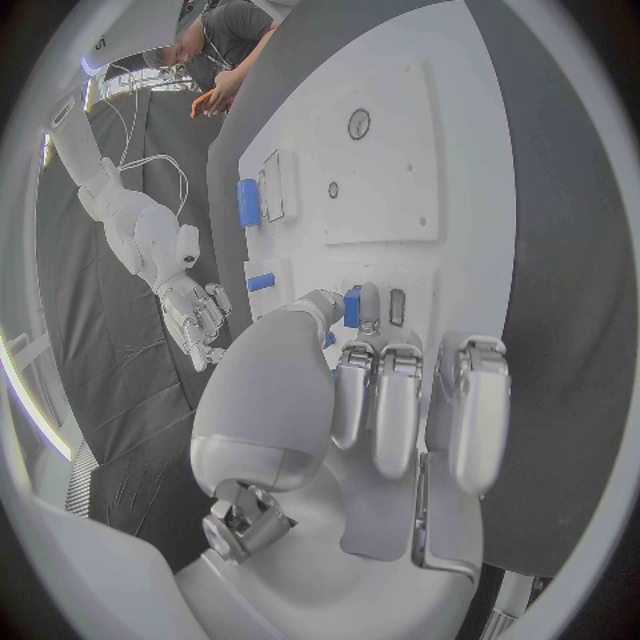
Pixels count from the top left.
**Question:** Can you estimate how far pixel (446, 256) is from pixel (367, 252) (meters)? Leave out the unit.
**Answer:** 0.064

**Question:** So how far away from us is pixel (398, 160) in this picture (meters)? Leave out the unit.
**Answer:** 0.098

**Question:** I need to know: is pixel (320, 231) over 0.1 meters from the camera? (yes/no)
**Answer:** yes

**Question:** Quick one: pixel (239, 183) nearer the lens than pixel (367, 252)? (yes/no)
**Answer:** no

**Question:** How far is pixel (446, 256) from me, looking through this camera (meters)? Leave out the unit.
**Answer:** 0.101

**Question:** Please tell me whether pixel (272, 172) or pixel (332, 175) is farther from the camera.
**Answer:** pixel (272, 172)

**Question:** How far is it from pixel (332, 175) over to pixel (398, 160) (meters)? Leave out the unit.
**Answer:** 0.062

